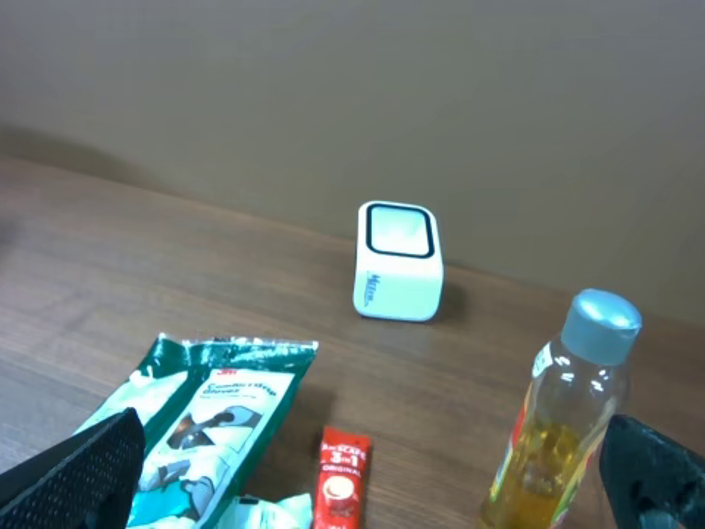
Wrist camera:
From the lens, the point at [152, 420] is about 30 centimetres away.
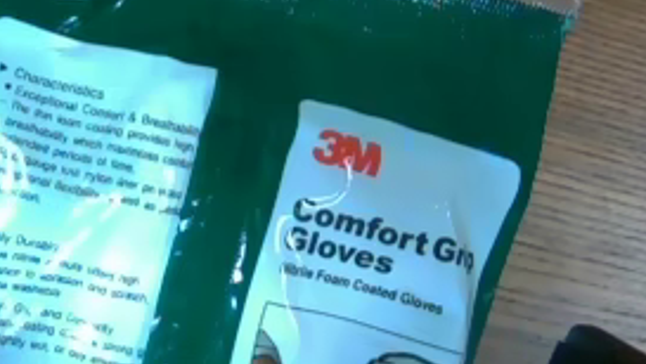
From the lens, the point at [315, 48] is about 18 centimetres away.
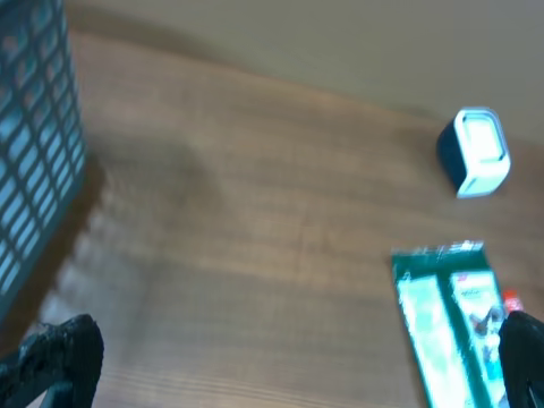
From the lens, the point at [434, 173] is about 61 centimetres away.
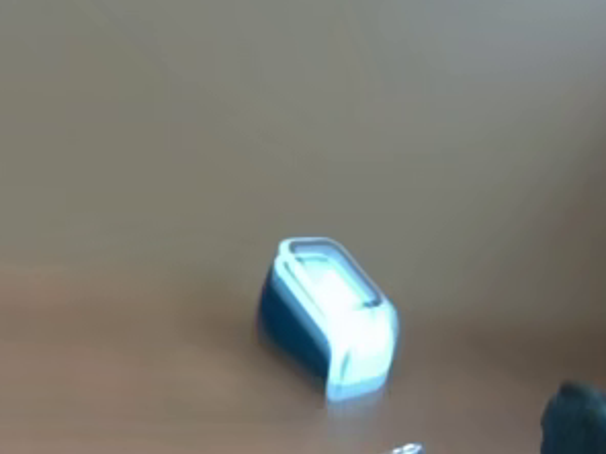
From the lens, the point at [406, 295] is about 83 centimetres away.
